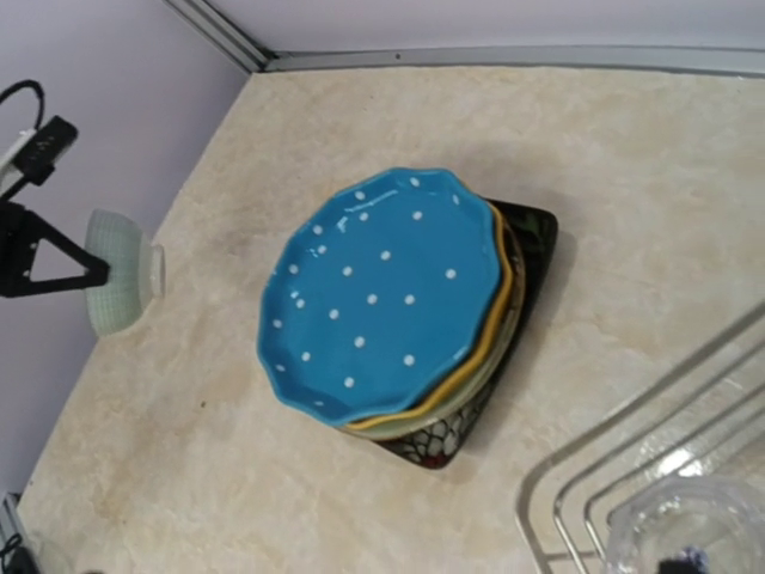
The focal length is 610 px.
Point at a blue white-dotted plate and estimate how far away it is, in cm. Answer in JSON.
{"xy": [378, 293], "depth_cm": 43.0}
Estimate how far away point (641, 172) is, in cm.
40.5
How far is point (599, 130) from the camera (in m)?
0.441
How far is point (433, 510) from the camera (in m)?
0.392
